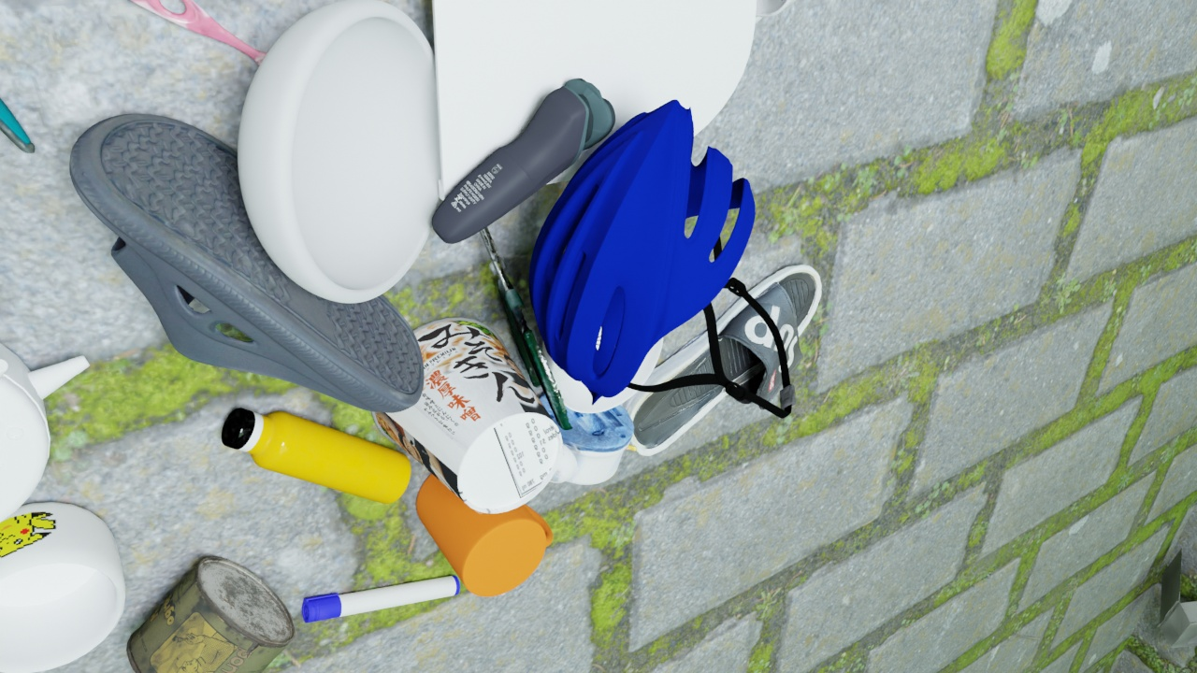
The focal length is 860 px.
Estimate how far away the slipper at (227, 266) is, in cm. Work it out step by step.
Opposite edges: (104, 119), (400, 411)
Real span across the line of sight ~ 26.3 cm
Span in the image = sqrt((400 - 104)**2 + (411 - 119)**2) = 416 px
Depth = focal length * real span / span in the image = 860 * 26.3 / 416 = 54.4 cm
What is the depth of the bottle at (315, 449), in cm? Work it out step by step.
Opposite edges: (224, 421), (409, 483)
Real span across the line of sight ~ 14.7 cm
Span in the image = sqrt((409 - 224)**2 + (483 - 421)**2) = 195 px
Depth = focal length * real span / span in the image = 860 * 14.7 / 195 = 64.8 cm
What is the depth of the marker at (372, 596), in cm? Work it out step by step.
Opposite edges: (301, 611), (460, 584)
Real span across the line of sight ~ 14.4 cm
Span in the image = sqrt((460 - 301)**2 + (611 - 584)**2) = 161 px
Depth = focal length * real span / span in the image = 860 * 14.4 / 161 = 76.9 cm
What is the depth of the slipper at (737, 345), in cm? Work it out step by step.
Opposite edges: (631, 447), (821, 285)
Real span across the line of sight ~ 25.1 cm
Span in the image = sqrt((821 - 631)**2 + (447 - 285)**2) = 250 px
Depth = focal length * real span / span in the image = 860 * 25.1 / 250 = 86.3 cm
